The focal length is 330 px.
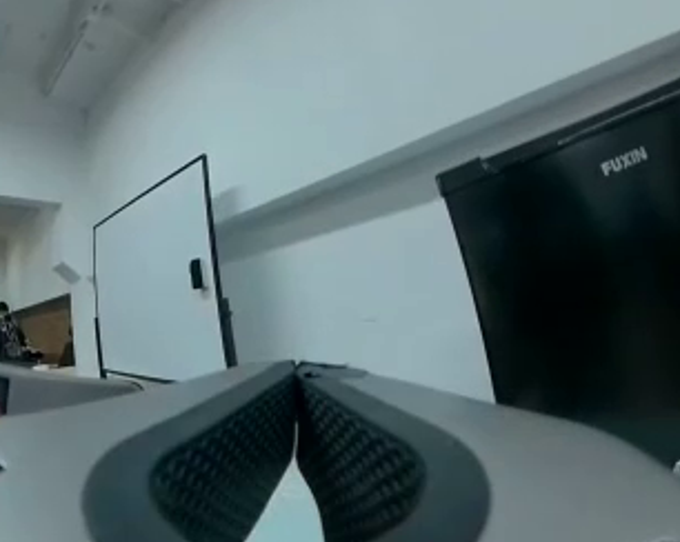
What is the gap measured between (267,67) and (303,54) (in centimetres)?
18.2

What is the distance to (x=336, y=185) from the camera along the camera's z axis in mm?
1143

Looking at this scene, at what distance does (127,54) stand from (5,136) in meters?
1.30

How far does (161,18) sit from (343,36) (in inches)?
64.04

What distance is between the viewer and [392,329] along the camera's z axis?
1.11m

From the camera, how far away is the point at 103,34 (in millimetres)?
1583

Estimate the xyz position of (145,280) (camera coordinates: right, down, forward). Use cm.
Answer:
(-87.5, 7.3, 138.5)

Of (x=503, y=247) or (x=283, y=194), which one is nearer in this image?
(x=503, y=247)

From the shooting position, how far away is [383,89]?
90.5cm

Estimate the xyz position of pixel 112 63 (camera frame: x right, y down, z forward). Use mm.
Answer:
(-1750, -1558, 1893)

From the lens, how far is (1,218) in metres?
4.08

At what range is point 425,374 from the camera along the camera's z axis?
106.3cm

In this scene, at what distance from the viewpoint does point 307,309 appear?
1.29 metres

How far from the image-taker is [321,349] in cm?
126.6

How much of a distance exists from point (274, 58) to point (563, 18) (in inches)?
39.14

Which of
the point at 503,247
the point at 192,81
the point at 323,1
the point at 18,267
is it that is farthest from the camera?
the point at 18,267

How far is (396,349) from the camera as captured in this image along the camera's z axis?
1108 mm

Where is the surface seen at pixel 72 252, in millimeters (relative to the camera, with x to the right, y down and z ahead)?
(-2153, -65, 2228)

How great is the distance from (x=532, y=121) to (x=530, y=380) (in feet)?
2.53

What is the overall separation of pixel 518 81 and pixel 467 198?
59.2 centimetres

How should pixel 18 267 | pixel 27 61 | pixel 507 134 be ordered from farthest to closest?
pixel 18 267 → pixel 27 61 → pixel 507 134

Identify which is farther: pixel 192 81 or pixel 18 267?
pixel 18 267

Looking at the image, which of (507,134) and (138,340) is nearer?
(507,134)
